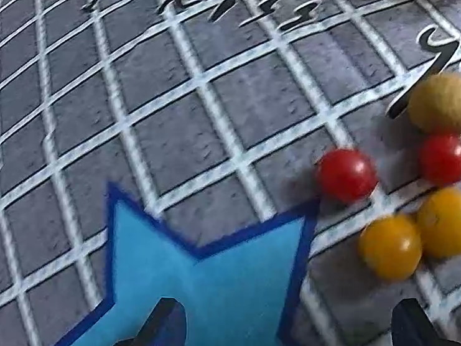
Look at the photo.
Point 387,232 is 1.6 centimetres above the work surface.
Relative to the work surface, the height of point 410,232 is 1.6 centimetres.
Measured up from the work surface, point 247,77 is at 0.0 centimetres.
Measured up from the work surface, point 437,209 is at 1.6 centimetres.
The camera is 13.7 centimetres above the work surface.
